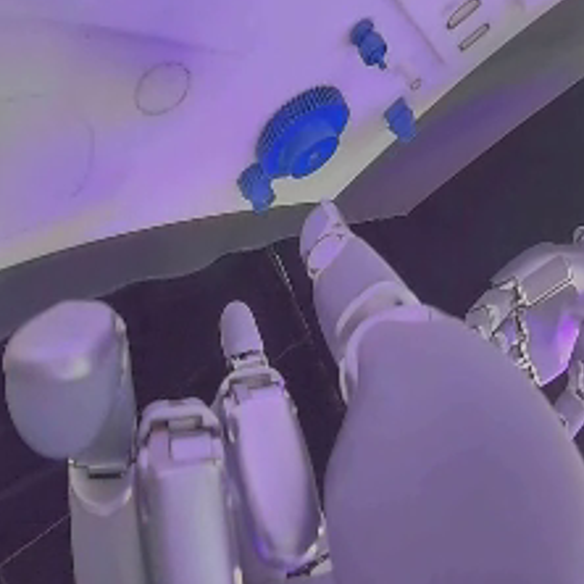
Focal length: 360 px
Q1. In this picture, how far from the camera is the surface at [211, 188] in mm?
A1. around 224 mm

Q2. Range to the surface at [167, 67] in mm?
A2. around 126 mm

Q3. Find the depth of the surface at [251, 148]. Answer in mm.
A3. around 213 mm

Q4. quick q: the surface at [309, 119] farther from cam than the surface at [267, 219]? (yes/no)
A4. no

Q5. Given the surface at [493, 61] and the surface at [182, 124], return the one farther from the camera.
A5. the surface at [493, 61]

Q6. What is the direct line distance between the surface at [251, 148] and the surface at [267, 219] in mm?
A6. around 122 mm

